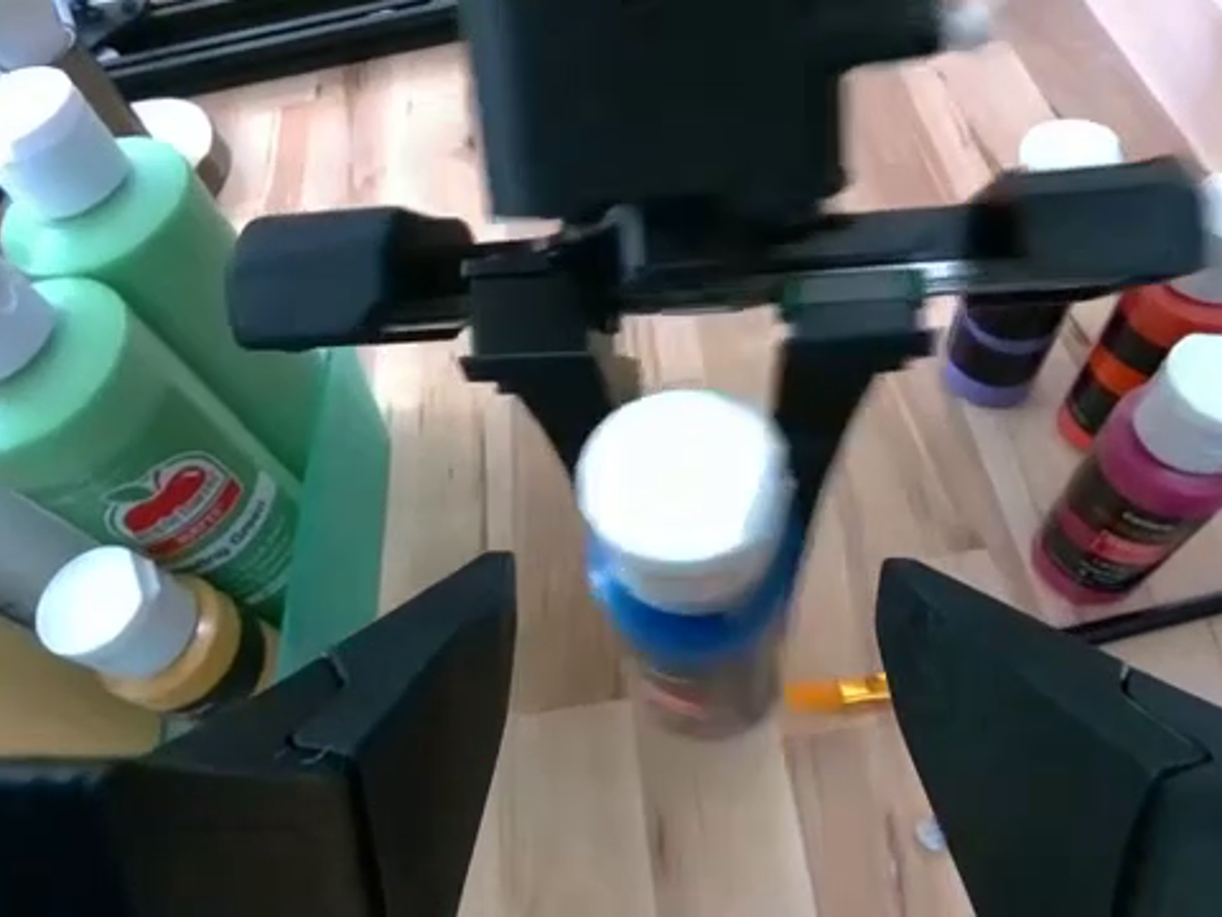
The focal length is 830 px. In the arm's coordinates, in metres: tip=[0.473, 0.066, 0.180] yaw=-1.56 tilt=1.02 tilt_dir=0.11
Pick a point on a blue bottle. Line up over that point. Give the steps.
Blue bottle: at (683, 574)
Spot straight below the gripper: (702, 609)
Error right in the image ≈ -0.002 m
Error up in the image ≈ 0.003 m
Image right, in the arm's axes = (cos(yaw), sin(yaw)) = (cos(-1.56), sin(-1.56)) = (0.011, -1.000)
Image up, in the arm's axes = (-sin(yaw), cos(yaw)) = (1.000, 0.011)
Move = error right × image right + error up × image up = -0.002 × (0.011, -1.000) + 0.003 × (1.000, 0.011) = (0.003, 0.002) m
New position = tip + move = (0.473, 0.066) + (0.003, 0.002) = (0.476, 0.068) m
Distance to move = √(0.003² + 0.002²) = 0.004 m
Already lined up (within 0.02 m)? 0.004 < 0.02, so yes
